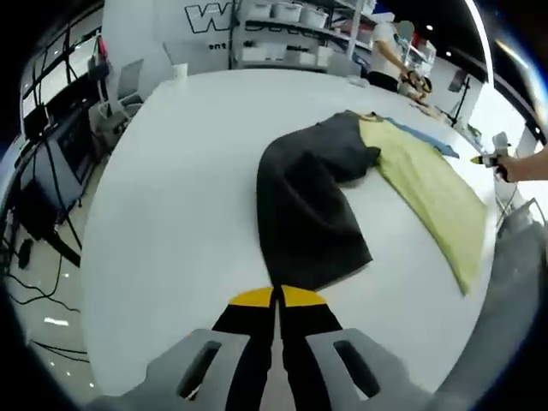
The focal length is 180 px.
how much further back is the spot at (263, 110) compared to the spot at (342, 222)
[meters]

0.183 meters.

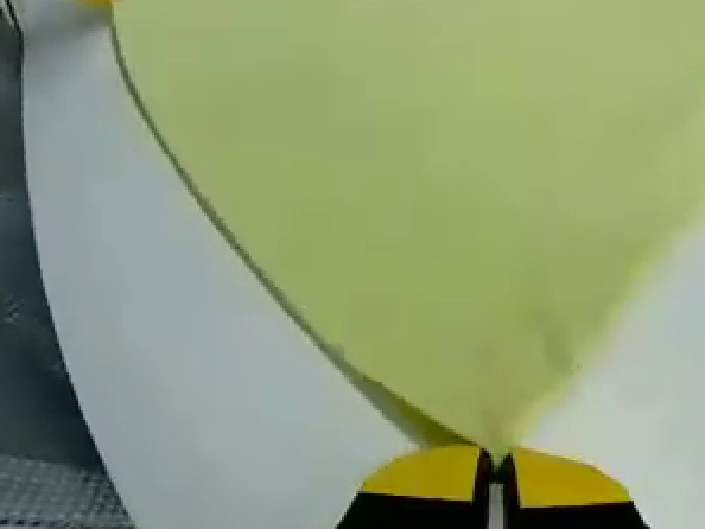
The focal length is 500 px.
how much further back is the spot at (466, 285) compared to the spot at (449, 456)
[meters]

0.043 meters.

